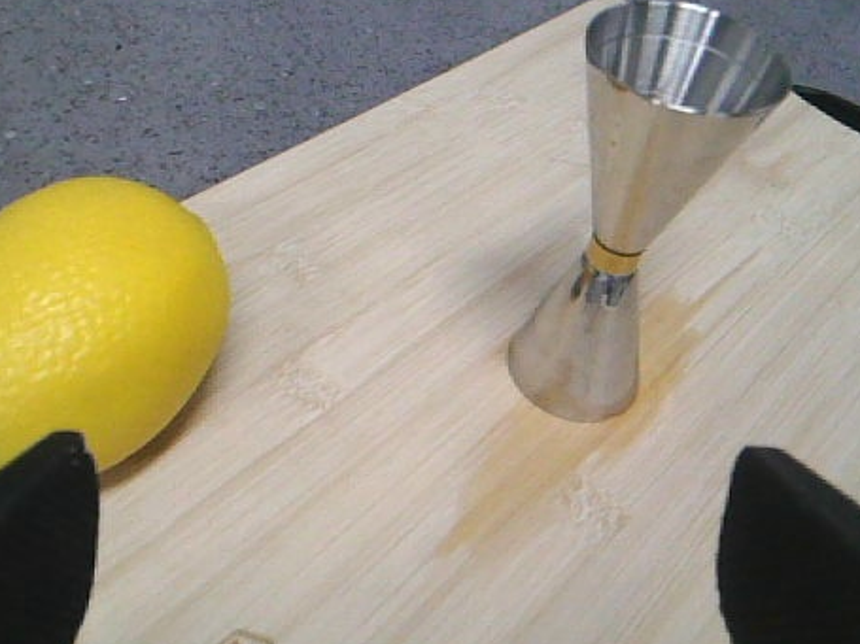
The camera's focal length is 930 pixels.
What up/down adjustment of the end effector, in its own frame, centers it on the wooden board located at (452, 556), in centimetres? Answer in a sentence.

The up/down offset of the wooden board located at (452, 556) from the tool axis, in the end effector's frame, is 9 centimetres down.

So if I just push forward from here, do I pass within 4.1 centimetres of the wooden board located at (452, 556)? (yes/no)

No

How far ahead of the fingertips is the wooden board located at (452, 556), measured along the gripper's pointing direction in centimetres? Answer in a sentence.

The forward distance from the fingertips along the approach axis to the wooden board located at (452, 556) is 10 centimetres.

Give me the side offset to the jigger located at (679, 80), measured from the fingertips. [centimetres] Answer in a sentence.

Centering the tool tip on the jigger located at (679, 80) calls for a sideways translation of 6 centimetres right.

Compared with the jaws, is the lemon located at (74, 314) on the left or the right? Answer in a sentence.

Relative to my fingers, the lemon located at (74, 314) is on my left.

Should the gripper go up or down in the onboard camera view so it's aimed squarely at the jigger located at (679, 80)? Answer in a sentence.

The gripper, to aim squarely at the jigger located at (679, 80), must move in the image up.

